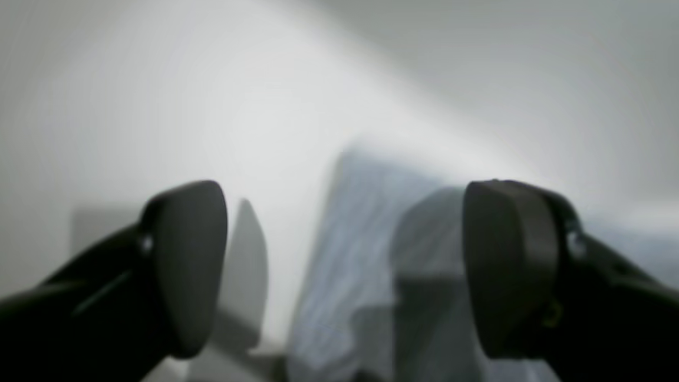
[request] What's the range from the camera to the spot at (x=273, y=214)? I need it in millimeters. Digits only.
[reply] 145
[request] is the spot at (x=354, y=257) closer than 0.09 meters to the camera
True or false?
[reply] False.
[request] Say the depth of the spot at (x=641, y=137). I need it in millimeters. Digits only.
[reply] 143
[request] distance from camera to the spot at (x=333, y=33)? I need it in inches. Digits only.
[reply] 5.9
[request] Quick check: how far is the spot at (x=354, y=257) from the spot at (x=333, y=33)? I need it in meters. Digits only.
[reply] 0.080
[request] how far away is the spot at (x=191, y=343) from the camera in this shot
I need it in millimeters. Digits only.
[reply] 85
